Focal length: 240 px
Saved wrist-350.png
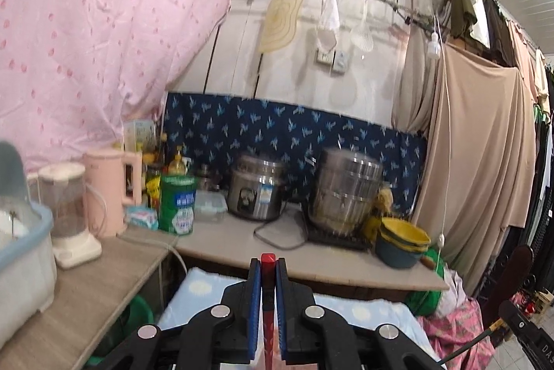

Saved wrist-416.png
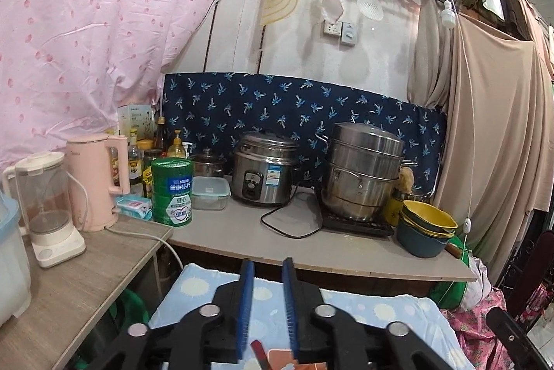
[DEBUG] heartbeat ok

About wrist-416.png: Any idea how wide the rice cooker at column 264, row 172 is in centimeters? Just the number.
22.4

